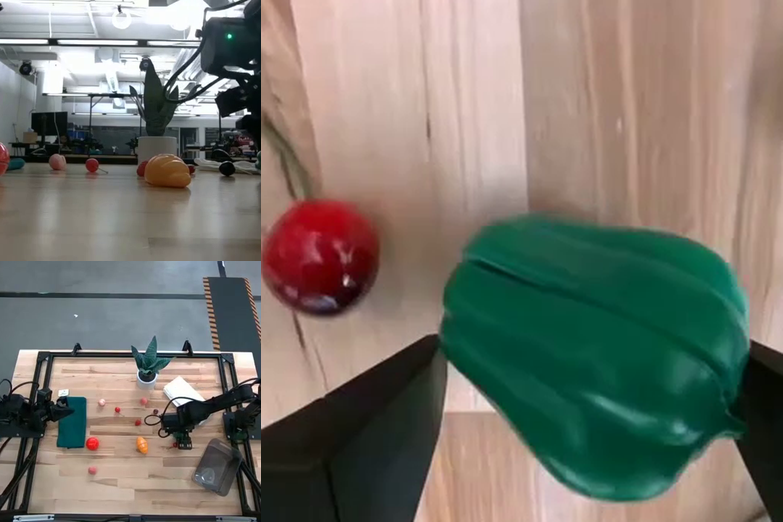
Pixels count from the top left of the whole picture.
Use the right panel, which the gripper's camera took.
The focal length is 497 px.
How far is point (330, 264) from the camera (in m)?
0.094
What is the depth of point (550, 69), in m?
0.098
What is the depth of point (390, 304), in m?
0.117
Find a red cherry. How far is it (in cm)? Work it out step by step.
Location: (320, 255)
Edge pixels: (320, 199), (320, 314)
Apparent span = 314 - 199 = 115 px
Real span: about 2.3 cm
Depth = focal length * real span / apparent span = 497 * 2.3 / 115 = 9.9 cm
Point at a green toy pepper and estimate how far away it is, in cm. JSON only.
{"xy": [593, 353], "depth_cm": 8.0}
